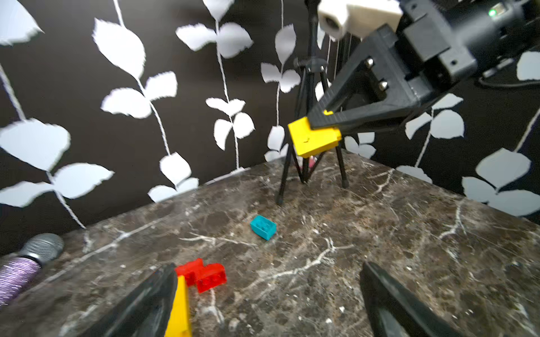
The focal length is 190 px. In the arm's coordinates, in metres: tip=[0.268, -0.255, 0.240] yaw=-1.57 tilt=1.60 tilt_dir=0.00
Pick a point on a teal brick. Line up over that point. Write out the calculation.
Teal brick: at (263, 227)
Spot straight below the gripper: below the image
Offset right in the image ≈ -0.011 m
Offset up in the image ≈ 0.244 m
Image right, in the arm's axes = (cos(yaw), sin(yaw)) = (cos(-1.57), sin(-1.57)) = (0.001, -1.000)
Image up, in the arm's axes = (-sin(yaw), cos(yaw)) = (1.000, 0.001)
Move = offset right * image right + offset up * image up = -0.011 * (0.001, -1.000) + 0.244 * (1.000, 0.001) = (0.244, 0.011) m
New position = tip + move = (0.268, -0.255) + (0.244, 0.011) = (0.512, -0.244) m
Length of the move = sqrt(0.244^2 + 0.011^2) = 0.244 m
Lined up before moving (within 0.02 m)? 0.244 >= 0.02, so no
